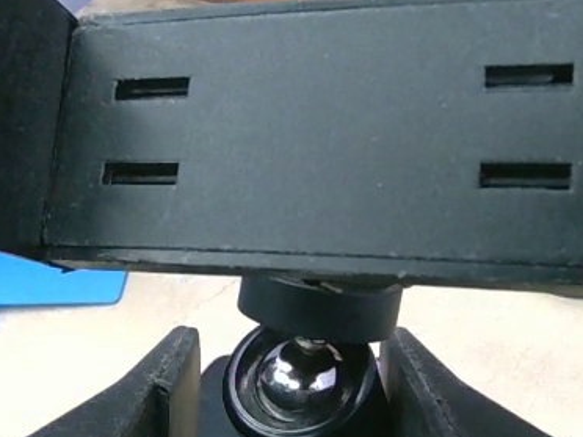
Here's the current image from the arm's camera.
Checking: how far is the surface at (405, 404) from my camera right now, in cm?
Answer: 10.5 centimeters
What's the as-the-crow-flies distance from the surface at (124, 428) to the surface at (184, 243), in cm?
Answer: 2.5 centimeters
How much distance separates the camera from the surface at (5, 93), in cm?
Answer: 7.9 centimeters
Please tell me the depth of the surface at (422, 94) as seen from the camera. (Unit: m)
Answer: 0.074 meters
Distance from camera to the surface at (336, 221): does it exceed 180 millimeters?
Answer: no
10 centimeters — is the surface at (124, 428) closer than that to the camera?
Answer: yes
